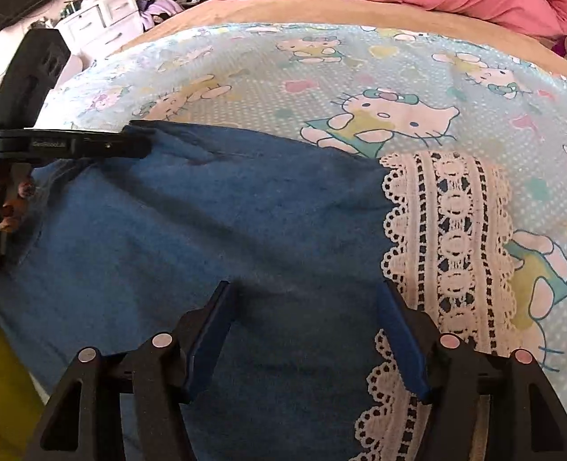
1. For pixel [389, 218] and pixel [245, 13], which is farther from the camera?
pixel [245, 13]
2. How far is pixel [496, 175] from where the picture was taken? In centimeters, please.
11.2
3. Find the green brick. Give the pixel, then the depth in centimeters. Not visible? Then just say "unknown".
unknown
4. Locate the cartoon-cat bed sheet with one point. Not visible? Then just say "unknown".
[392, 70]
